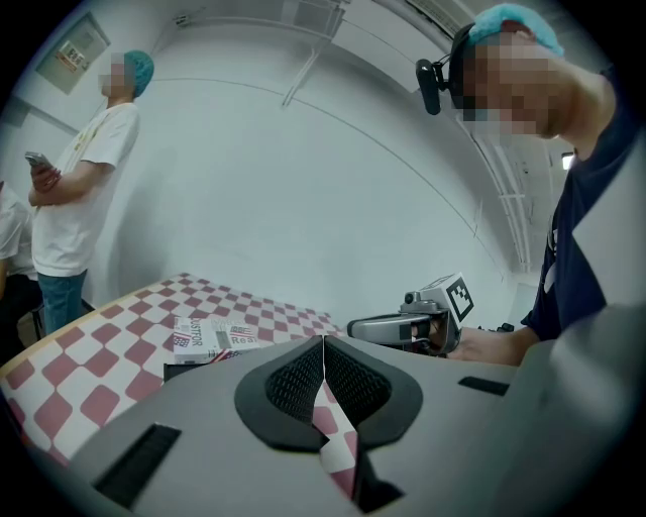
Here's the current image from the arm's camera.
Measured from the camera, pixel (456,308) is 0.158 meters away.
Measured from the camera, pixel (413,128) is 1.050 meters away.
Measured from the camera, pixel (219,202) is 0.774 meters away.
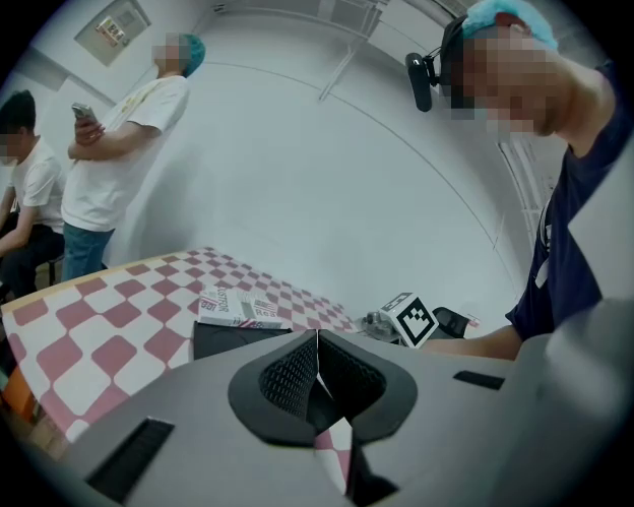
Measured from the camera, pixel (225,296) is 0.455 meters away.
Measured from the camera, pixel (230,229) is 0.893 meters away.
Measured from the camera, pixel (401,211) is 1.025 meters away.
